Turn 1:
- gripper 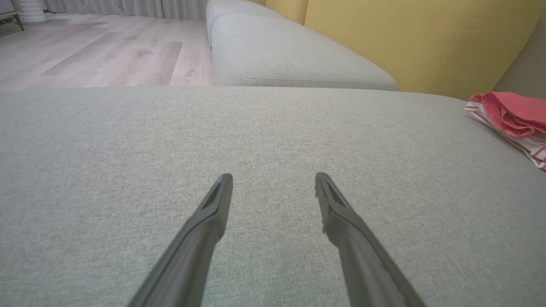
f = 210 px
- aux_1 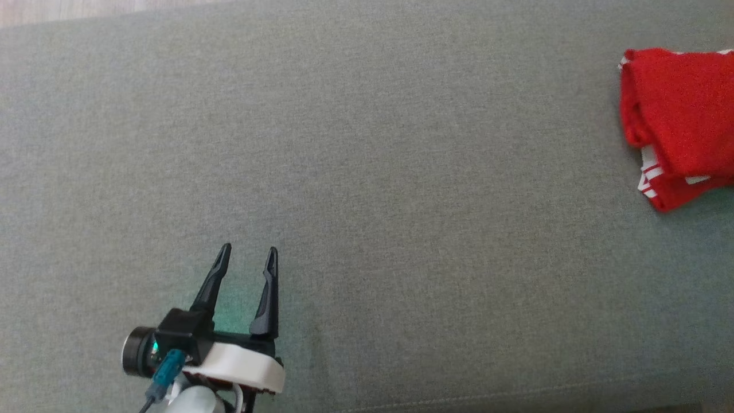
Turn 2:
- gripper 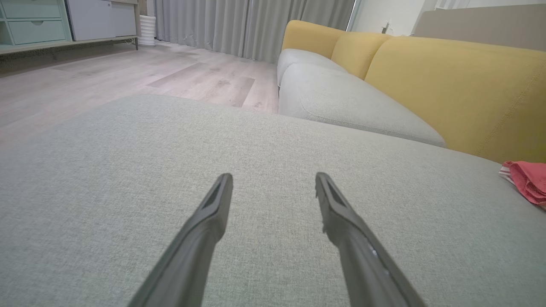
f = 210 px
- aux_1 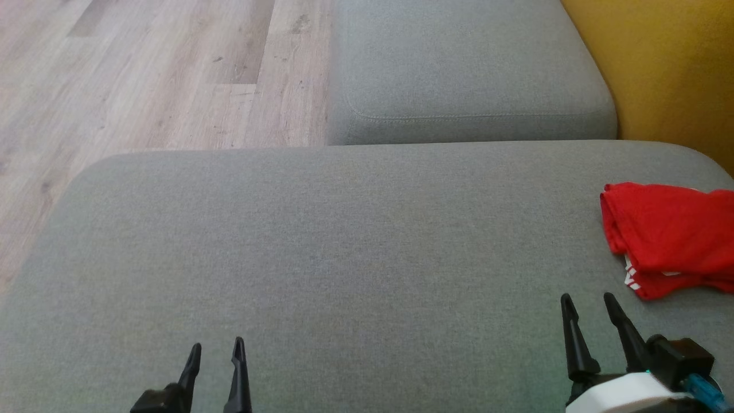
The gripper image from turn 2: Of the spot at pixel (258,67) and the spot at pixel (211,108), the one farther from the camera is the spot at pixel (258,67).
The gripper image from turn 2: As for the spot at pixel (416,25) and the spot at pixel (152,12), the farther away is the spot at pixel (152,12).
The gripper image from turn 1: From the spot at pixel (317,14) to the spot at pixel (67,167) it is 57 in.
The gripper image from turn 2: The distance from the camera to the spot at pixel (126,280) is 6 in.
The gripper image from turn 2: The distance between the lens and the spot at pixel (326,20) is 127 in.
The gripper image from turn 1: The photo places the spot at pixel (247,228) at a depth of 6 in.
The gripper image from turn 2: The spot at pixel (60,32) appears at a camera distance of 59 in.
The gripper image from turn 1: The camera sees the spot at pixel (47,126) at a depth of 8 in.
